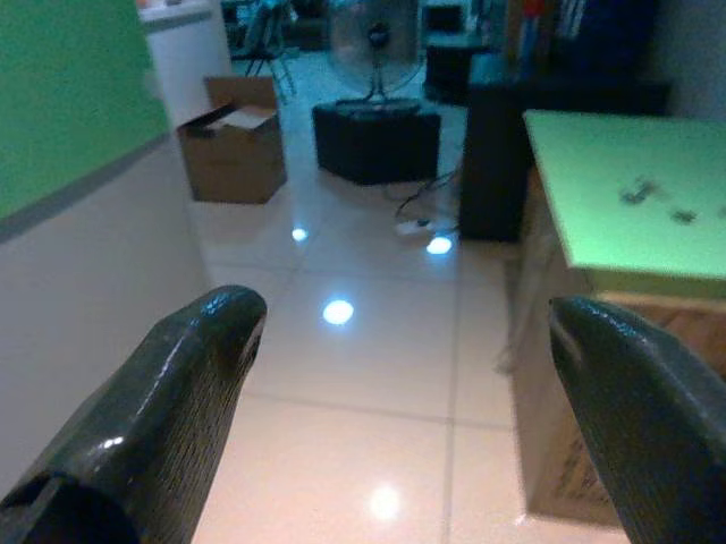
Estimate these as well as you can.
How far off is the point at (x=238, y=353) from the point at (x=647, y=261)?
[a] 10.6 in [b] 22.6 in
[b] 22.6 in
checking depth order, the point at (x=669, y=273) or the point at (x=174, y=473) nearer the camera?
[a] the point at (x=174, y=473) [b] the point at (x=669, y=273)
[a] the point at (x=174, y=473)
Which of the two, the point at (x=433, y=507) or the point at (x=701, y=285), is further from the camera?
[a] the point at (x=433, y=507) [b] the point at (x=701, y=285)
[a] the point at (x=433, y=507)
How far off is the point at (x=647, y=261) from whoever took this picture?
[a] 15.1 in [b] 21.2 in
[b] 21.2 in
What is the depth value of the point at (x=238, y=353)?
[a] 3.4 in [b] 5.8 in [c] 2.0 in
[a] 3.4 in
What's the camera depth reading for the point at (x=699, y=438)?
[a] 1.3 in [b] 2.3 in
[b] 2.3 in
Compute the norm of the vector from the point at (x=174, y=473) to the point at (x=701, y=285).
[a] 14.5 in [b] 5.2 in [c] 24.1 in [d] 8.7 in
[c] 24.1 in
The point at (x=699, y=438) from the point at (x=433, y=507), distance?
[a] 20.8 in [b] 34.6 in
[b] 34.6 in
